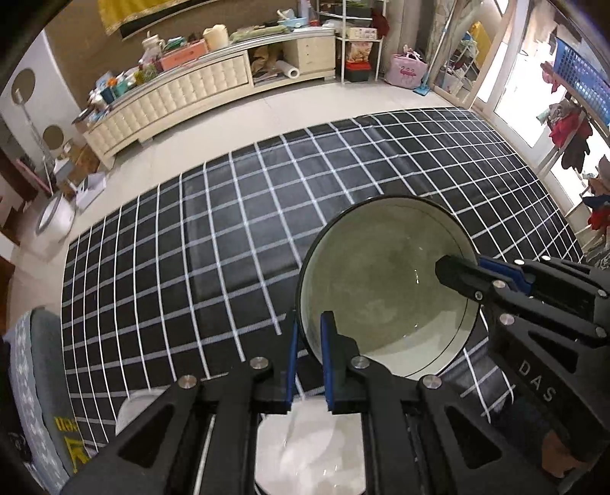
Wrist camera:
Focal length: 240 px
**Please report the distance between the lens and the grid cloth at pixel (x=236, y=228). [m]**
about 0.317 metres

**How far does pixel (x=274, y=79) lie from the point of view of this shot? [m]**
about 1.207 metres

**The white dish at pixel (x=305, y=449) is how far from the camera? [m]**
about 0.187 metres

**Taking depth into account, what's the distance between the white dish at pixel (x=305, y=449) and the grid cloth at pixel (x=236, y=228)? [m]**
about 0.295 metres

